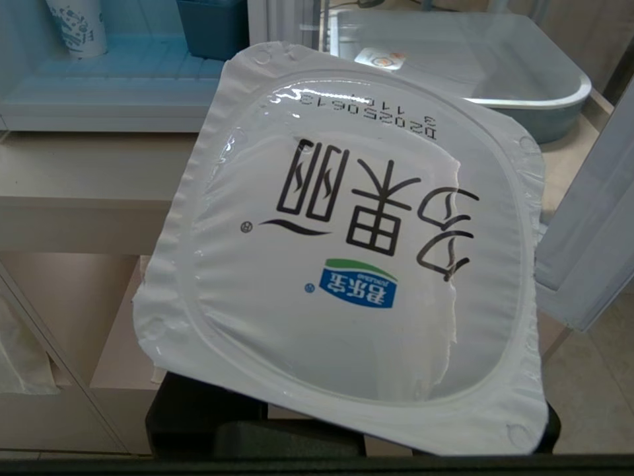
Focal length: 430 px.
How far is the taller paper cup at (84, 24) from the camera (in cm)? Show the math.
True size ~ 5.8 cm
Edges: (59, 30), (102, 21)
Apparent size = sqrt((102 - 59)**2 + (30 - 21)**2) = 44 px
Distance from the camera = focal length * true size / apparent size = 430 * 5.8 / 44 = 56.7 cm
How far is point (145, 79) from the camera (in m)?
0.560
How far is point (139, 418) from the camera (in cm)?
94.0
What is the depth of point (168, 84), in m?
0.553
